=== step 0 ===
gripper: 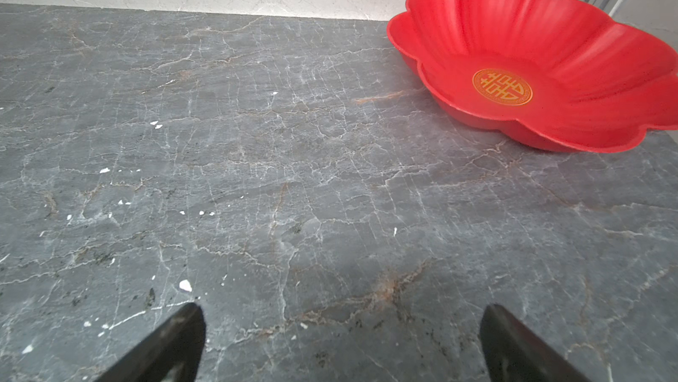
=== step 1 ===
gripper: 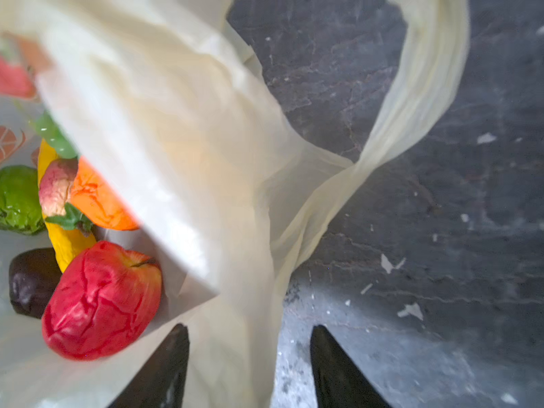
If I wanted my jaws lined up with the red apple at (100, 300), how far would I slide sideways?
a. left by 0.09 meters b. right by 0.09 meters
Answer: a
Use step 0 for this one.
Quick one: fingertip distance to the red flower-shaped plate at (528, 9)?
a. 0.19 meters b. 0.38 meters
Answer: b
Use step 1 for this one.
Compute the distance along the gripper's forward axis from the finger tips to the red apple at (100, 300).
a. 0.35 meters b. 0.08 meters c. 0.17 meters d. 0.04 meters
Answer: d
